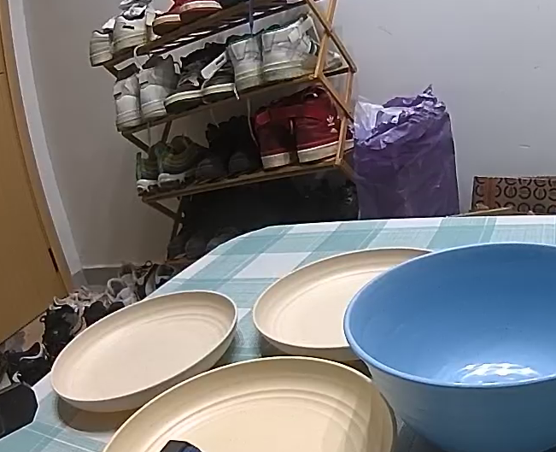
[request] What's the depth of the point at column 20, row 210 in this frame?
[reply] 2068mm
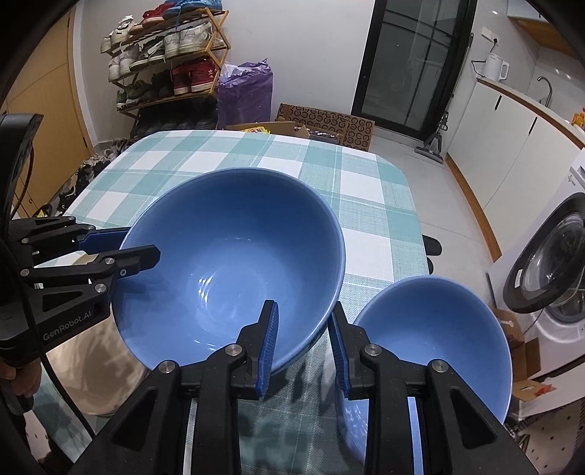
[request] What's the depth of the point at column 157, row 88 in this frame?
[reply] 707mm
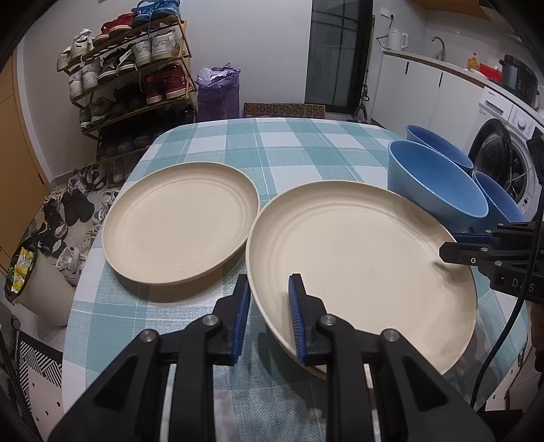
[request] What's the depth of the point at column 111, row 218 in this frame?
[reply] 206mm
